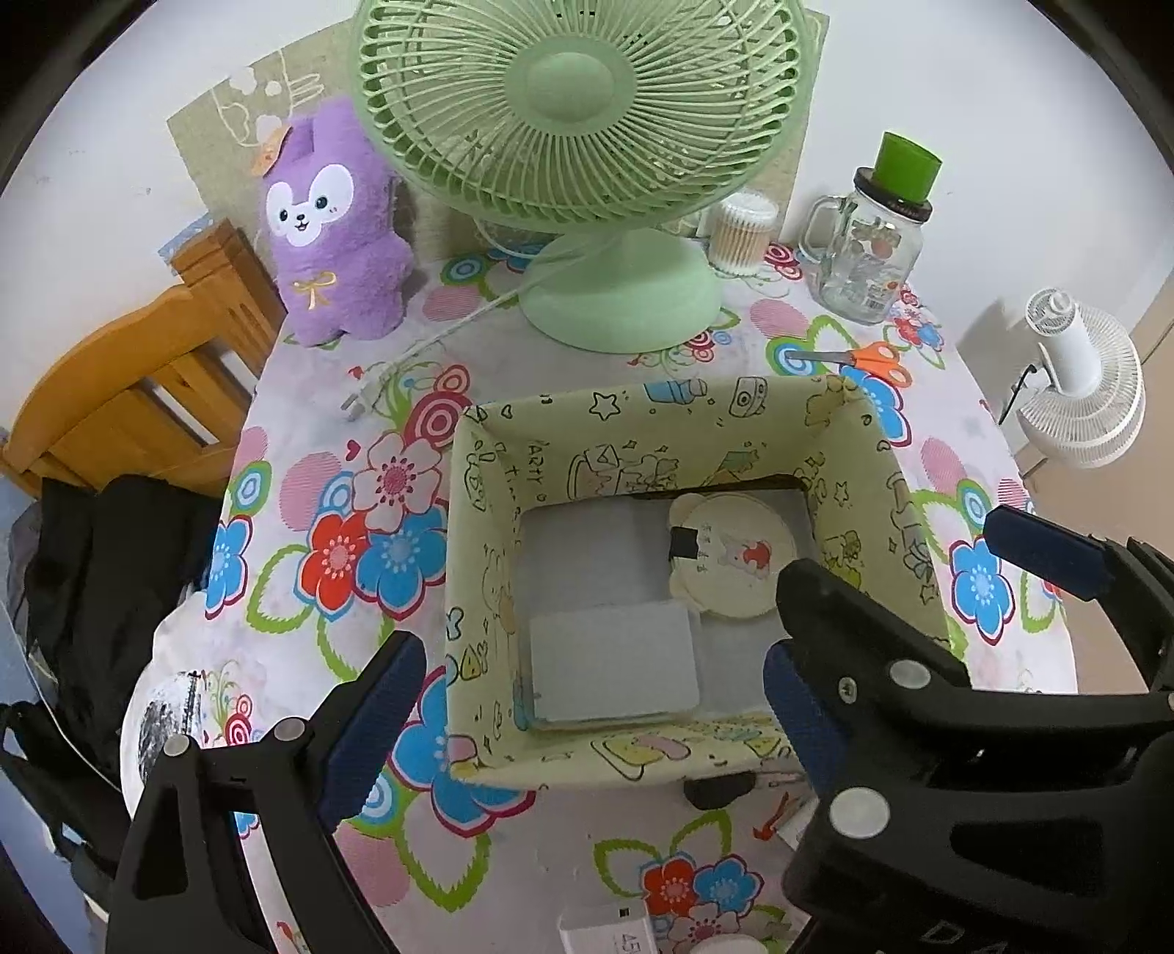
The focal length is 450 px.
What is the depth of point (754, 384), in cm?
18.8
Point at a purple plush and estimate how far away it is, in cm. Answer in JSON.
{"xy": [332, 228], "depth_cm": 25.3}
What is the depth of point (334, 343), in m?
0.352
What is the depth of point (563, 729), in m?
0.186
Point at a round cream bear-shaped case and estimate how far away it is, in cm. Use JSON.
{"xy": [735, 558], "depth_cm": 23.7}
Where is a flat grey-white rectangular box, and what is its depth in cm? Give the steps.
Pixel: (612, 662)
Opposite edges: (531, 670), (694, 655)
Span in pixels = √((694 - 531)² + (670 - 655)²) = 164 px
True span ≈ 7.5 cm
Distance = focal length · true span / span in pixels = 450 · 7.5 / 164 = 20.6 cm
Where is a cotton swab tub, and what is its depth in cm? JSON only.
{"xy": [742, 231], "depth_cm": 32.7}
